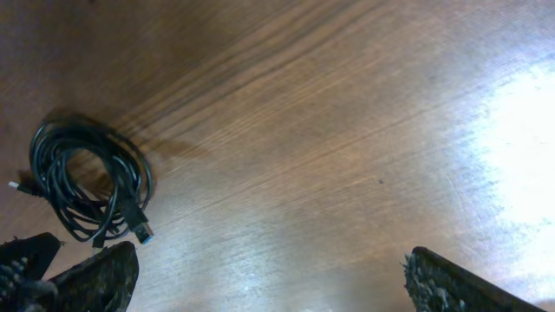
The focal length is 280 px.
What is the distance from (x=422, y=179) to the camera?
0.208 m

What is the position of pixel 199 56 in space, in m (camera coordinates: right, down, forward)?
(-0.053, -0.070, 0.199)

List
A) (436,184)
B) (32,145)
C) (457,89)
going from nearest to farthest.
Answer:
(457,89)
(436,184)
(32,145)

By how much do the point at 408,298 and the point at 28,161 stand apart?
39.3 centimetres

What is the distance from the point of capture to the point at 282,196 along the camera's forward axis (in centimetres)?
23.8

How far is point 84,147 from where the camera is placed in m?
0.240

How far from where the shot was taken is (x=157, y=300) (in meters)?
0.340

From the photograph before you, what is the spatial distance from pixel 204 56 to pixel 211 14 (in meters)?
0.028

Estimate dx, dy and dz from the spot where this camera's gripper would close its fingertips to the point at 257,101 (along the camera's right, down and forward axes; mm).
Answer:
(-12, -74, 110)

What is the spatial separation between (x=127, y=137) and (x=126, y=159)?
2.0 cm

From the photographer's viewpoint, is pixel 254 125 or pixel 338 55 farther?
pixel 254 125

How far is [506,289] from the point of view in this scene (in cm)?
23.7

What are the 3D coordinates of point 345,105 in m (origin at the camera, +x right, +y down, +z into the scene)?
(0.049, -0.035, 0.195)

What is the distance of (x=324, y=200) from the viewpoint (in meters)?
0.232

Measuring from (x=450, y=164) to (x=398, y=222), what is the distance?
61 mm

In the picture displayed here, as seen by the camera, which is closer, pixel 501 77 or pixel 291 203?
pixel 501 77

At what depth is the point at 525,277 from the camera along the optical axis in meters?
0.228

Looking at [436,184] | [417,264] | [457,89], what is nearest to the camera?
[417,264]

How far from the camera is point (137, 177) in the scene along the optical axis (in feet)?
0.823

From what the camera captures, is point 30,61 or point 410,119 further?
point 30,61

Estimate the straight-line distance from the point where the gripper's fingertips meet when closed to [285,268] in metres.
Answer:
0.196

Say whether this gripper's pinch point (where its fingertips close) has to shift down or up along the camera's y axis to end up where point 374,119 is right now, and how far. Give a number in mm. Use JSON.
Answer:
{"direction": "up", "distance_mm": 60}

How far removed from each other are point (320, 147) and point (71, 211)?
0.820 ft

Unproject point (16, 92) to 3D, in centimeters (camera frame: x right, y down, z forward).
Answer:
(-22.5, -5.5, 24.3)

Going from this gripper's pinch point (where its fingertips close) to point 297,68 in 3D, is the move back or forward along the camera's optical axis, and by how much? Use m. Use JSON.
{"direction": "forward", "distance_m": 0.095}

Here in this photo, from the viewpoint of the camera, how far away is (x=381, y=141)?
201 millimetres

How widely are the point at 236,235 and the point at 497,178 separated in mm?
215
